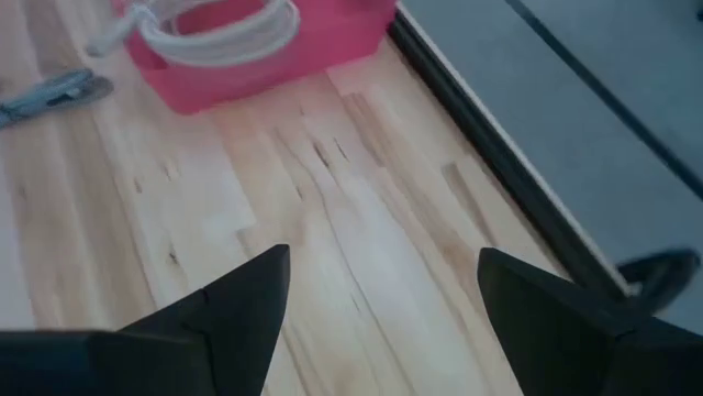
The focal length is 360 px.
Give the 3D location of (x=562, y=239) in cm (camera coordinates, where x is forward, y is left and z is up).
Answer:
(32.4, -19.3, -3.5)

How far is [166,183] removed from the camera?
32.0cm

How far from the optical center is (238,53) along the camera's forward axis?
0.927 ft

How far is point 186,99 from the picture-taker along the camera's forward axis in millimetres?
331

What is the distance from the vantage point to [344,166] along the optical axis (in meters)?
0.345

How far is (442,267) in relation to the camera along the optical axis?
313 millimetres

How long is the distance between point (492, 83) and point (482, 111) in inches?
56.73

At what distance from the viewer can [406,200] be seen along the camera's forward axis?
1.106 ft

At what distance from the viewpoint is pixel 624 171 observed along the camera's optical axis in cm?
149.7

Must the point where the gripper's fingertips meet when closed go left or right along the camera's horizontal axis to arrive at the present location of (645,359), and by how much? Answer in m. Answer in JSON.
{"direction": "right", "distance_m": 0.033}

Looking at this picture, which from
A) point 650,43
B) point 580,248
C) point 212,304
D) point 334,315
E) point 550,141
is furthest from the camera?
point 650,43

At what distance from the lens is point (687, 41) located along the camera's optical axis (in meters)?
1.912

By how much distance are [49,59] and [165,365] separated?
453 mm

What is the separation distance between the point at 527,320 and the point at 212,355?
6.6 centimetres

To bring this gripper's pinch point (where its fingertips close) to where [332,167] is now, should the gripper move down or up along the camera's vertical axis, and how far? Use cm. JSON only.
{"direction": "up", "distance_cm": 5.1}

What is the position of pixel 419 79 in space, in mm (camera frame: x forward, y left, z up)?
(401, -75, 136)

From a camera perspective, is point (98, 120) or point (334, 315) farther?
point (98, 120)

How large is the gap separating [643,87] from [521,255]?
198.9 centimetres

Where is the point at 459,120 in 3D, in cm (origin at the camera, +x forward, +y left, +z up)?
(37.7, -11.4, 8.5)

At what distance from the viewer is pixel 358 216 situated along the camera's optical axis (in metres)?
0.326

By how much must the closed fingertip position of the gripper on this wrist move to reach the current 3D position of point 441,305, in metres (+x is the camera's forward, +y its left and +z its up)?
(0.191, -0.064, -0.069)

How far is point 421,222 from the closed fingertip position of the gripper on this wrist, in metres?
0.226

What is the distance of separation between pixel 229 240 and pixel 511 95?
64.67 inches

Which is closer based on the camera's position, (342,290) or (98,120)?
(342,290)

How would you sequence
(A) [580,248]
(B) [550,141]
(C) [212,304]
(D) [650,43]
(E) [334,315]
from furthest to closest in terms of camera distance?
(D) [650,43], (B) [550,141], (A) [580,248], (E) [334,315], (C) [212,304]

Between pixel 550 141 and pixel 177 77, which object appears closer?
pixel 177 77

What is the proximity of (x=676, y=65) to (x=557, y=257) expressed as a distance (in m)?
2.229
